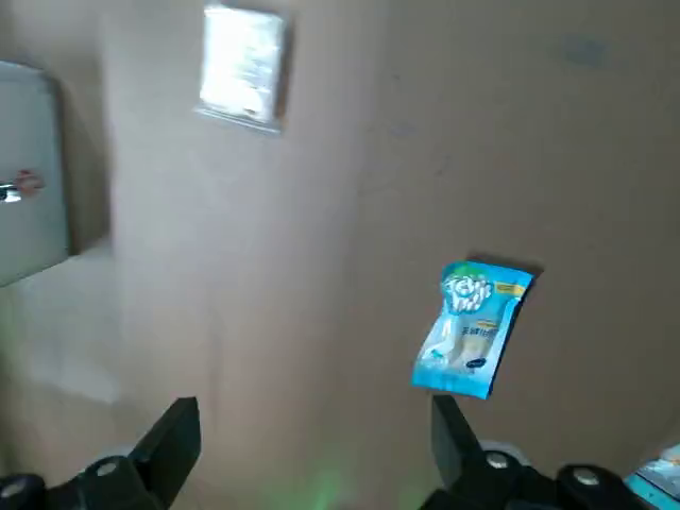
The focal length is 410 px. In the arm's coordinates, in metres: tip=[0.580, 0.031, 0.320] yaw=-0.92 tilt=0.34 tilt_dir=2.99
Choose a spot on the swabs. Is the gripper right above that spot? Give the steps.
Swabs: at (473, 328)
Going straight down, the gripper lands at: (406, 209)
Gap right in the picture ≈ 0.080 m
Gap up in the picture ≈ -0.130 m
Picture right, in the arm's axes = (cos(yaw), sin(yaw)) = (cos(-0.92), sin(-0.92)) = (0.606, -0.796)
Picture up, in the arm's axes = (-sin(yaw), cos(yaw)) = (0.796, 0.606)
Move = gap right * picture right + gap up * picture up = 0.080 * (0.606, -0.796) + (-0.130) * (0.796, 0.606) = (-0.055, -0.142) m
New position = tip + move = (0.580, 0.031) + (-0.055, -0.142) = (0.525, -0.111) m
Length of the move = sqrt((-0.055)^2 + (-0.142)^2) = 0.152 m
Lined up (within 0.02 m)? 0.152 >= 0.02, so no
